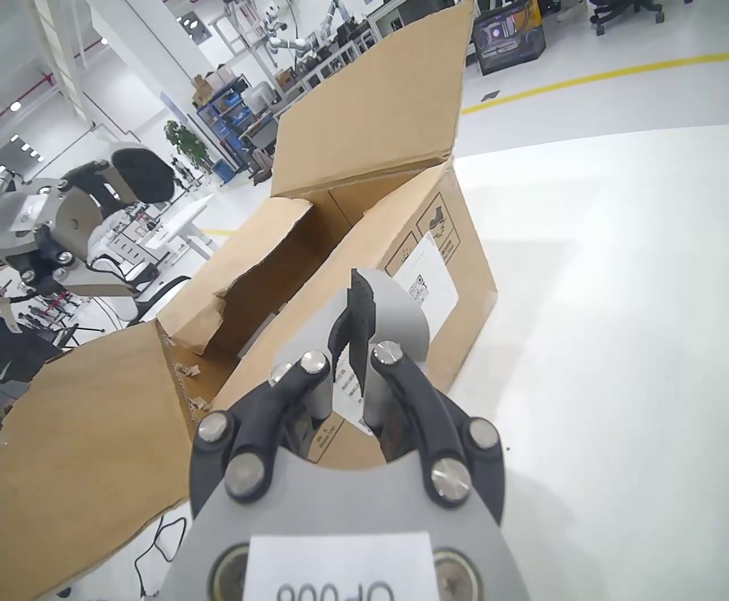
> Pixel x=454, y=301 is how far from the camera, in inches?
8.7
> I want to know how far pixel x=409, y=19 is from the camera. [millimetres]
2823
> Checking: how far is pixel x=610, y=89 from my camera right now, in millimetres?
1359
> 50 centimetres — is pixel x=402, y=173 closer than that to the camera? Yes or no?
Yes
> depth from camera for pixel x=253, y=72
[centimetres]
518.1
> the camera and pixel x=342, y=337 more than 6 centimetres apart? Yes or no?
Yes
